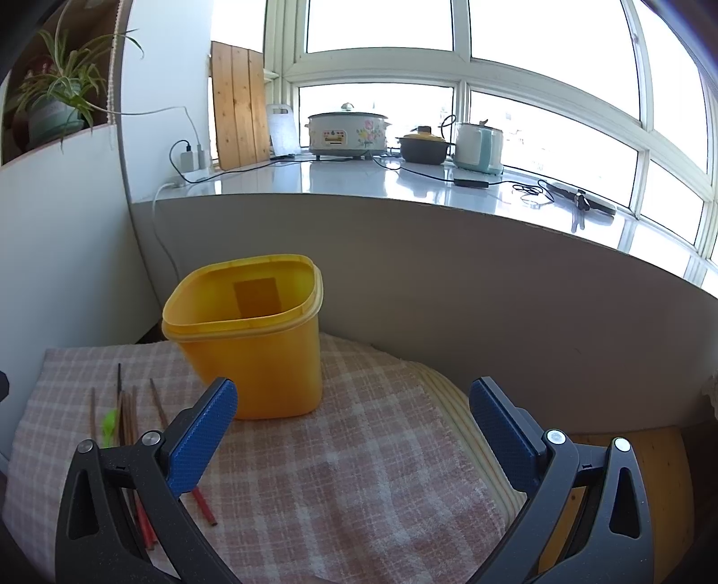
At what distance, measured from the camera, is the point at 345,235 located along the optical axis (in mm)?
356

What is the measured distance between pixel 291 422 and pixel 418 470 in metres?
0.138

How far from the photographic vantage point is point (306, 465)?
0.737 feet

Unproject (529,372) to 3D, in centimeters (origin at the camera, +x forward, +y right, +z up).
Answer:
(37.8, 29.0, -12.2)

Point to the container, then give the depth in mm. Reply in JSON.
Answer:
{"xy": [251, 342], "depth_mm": 194}

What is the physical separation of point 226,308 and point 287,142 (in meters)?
0.911

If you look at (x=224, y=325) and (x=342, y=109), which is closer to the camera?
(x=224, y=325)

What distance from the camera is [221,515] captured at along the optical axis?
17.1 cm

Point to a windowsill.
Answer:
[404, 180]

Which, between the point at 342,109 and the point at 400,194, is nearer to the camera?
the point at 400,194

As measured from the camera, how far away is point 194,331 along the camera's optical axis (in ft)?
0.594

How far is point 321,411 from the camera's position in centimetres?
28.0

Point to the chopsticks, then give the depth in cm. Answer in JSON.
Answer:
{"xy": [128, 413], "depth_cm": 23.9}

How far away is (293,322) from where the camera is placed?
0.638ft

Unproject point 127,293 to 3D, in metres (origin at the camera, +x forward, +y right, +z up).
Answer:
(0.495, -0.534, 0.012)

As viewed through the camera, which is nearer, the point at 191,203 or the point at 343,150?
the point at 191,203

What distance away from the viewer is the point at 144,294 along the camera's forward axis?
1.788 ft

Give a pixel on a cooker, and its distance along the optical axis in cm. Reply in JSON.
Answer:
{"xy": [348, 133], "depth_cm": 69.5}

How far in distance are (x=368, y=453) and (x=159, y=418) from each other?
247 mm

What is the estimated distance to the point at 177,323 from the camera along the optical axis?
0.215 metres

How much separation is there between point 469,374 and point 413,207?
0.279 m
